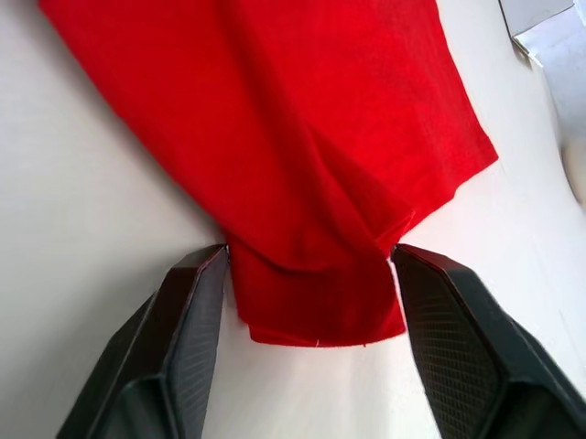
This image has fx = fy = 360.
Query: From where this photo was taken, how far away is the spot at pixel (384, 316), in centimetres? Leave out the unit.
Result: 10.2
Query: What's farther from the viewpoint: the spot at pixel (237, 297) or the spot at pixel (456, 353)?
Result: spot at pixel (237, 297)
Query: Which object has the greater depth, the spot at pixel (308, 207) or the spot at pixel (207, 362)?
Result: spot at pixel (308, 207)
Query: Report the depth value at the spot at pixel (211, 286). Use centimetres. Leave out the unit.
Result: 8.2
